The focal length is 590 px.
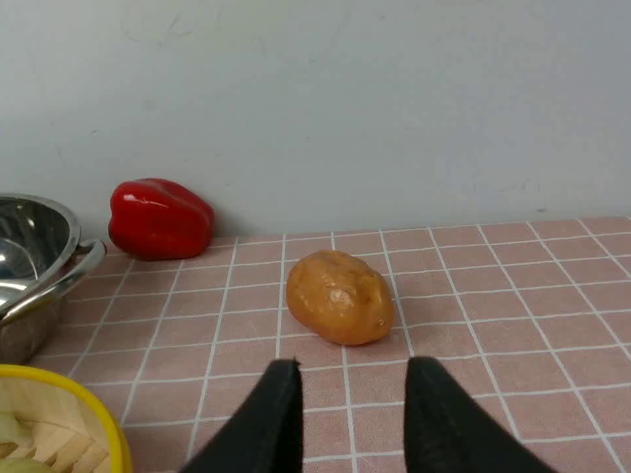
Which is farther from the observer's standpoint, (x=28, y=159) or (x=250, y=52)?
(x=28, y=159)

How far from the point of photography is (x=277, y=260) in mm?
555

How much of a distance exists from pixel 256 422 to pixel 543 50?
0.515 meters

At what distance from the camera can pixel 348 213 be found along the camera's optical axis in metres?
0.602

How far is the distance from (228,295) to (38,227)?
0.579ft

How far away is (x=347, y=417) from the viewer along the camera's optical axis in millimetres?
368

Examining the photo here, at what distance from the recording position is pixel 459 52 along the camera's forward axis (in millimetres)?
524

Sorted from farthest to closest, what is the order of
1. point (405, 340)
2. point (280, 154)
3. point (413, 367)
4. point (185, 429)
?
point (280, 154) → point (405, 340) → point (185, 429) → point (413, 367)

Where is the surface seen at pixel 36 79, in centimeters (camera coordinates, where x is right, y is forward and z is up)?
(-25.1, 55.0, 14.2)

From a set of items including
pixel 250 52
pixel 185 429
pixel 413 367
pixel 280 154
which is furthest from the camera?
pixel 280 154

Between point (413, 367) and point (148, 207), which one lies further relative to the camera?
point (148, 207)

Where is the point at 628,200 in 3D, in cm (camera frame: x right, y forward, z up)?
(30.9, 58.4, 3.5)

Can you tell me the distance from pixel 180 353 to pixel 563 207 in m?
0.395

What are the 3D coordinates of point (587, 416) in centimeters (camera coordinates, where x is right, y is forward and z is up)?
(16.3, 35.1, -10.8)

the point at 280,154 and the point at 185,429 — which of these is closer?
the point at 185,429

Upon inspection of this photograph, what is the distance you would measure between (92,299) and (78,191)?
13.6 centimetres

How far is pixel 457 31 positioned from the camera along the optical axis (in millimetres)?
515

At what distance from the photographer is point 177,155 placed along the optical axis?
0.579 metres

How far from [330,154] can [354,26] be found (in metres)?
0.118

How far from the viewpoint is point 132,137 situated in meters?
0.573

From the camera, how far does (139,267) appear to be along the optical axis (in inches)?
22.20

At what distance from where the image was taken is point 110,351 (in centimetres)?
44.9

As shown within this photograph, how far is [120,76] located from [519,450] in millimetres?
536
